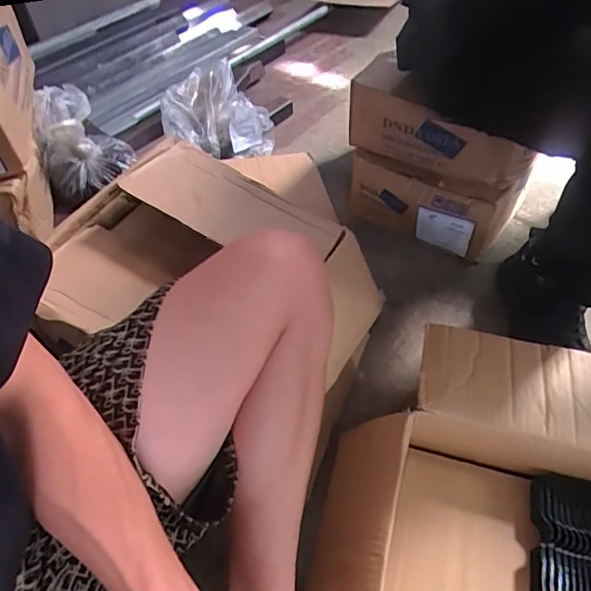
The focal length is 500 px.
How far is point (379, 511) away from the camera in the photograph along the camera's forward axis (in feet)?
1.73

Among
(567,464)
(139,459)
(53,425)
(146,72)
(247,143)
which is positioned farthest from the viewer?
(146,72)

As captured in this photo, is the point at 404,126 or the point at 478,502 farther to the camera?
the point at 404,126

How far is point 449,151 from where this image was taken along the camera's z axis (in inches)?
33.94

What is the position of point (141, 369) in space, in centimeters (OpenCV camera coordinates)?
(-13.5, 6.5, 43.4)

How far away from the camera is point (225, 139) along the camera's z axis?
1062 millimetres

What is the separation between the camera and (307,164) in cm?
103.9

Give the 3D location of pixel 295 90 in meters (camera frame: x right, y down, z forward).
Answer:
(-0.001, -0.508, 1.226)

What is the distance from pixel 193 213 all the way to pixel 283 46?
965 mm

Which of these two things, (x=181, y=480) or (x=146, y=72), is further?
(x=146, y=72)

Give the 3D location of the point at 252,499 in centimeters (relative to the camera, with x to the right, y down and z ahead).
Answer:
(-4.1, 19.8, 47.9)

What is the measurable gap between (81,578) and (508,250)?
34.05 inches

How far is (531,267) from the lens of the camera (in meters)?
0.79

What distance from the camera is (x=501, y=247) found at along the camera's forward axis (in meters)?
0.96

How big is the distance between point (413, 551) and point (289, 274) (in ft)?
1.20

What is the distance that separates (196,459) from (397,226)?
2.117 feet

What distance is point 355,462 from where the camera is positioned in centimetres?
60.3

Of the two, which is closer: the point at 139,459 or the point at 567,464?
the point at 139,459

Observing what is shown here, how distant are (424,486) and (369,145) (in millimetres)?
600

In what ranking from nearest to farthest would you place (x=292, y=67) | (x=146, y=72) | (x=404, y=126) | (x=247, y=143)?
(x=404, y=126) < (x=247, y=143) < (x=146, y=72) < (x=292, y=67)

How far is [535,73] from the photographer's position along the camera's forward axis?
26.74 inches

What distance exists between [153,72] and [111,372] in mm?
983

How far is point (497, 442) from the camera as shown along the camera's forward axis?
0.59m
